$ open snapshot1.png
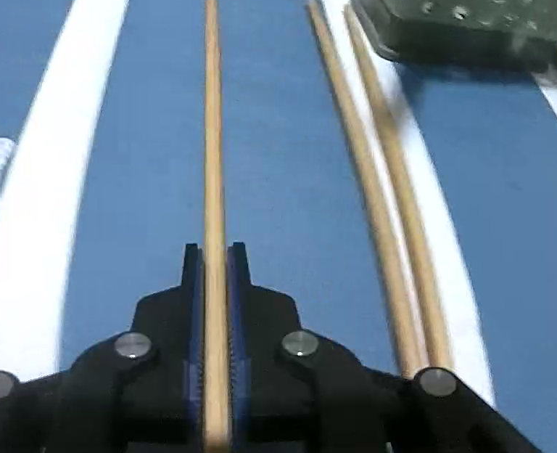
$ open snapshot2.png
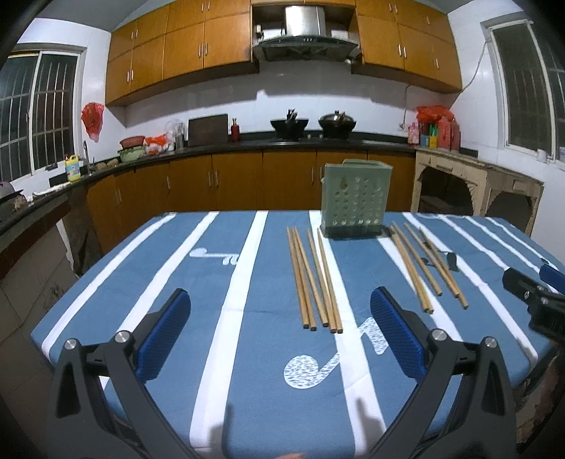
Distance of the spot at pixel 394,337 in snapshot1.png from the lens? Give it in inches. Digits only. 5.3
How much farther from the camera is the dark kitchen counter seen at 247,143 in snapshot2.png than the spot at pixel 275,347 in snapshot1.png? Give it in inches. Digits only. 60.2
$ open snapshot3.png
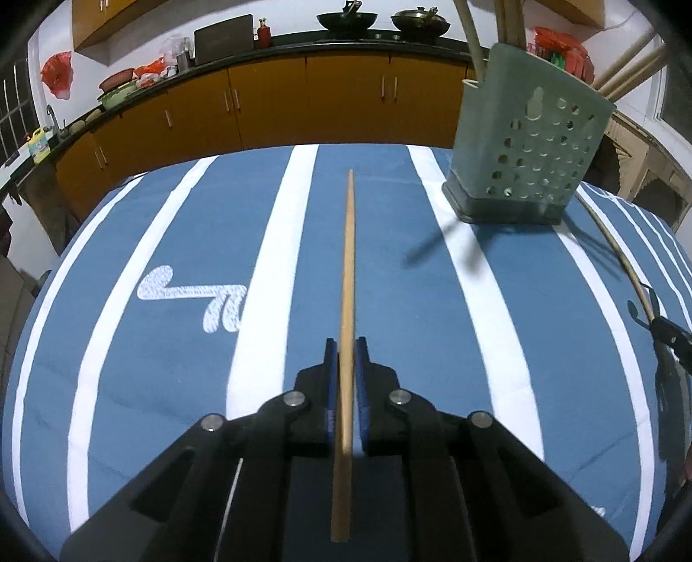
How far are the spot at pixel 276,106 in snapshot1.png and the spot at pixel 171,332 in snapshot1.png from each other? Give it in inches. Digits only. 4.5
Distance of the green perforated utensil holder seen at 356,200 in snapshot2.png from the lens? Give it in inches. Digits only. 15.5
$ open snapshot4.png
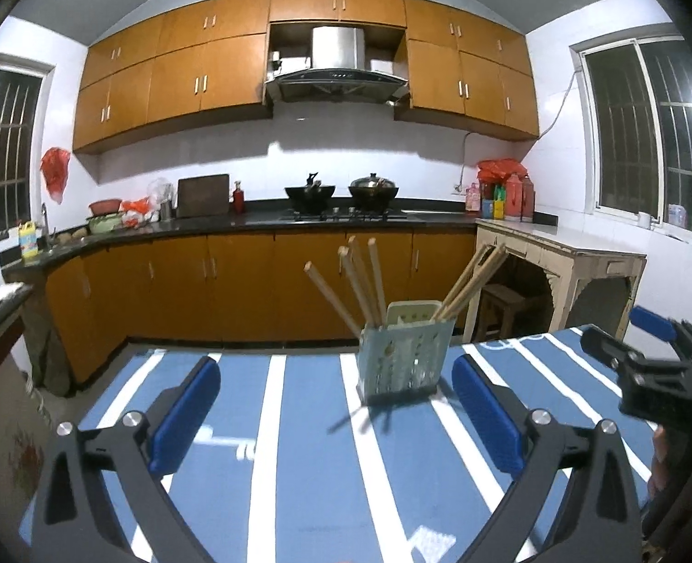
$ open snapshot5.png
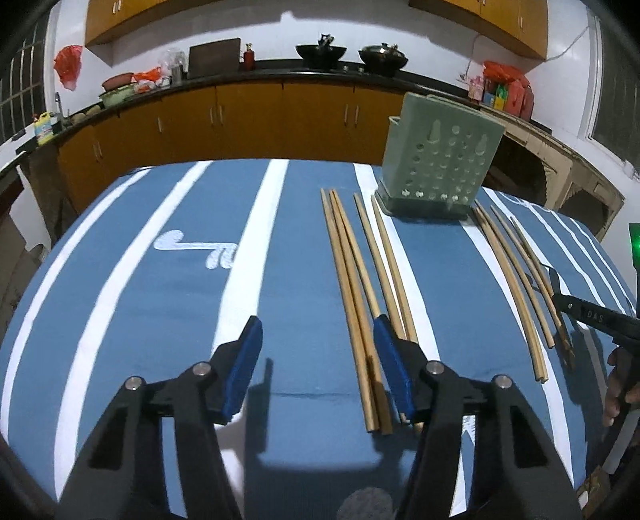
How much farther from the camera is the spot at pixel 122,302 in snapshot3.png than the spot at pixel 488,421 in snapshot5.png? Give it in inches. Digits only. 3.9
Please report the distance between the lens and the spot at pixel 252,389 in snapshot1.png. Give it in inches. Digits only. 3.0
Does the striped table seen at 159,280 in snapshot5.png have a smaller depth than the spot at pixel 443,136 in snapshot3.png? Yes
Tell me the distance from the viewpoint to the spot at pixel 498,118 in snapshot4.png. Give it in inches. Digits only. 61.3
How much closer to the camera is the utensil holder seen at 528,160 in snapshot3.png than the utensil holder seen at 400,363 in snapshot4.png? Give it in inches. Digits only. 9.3
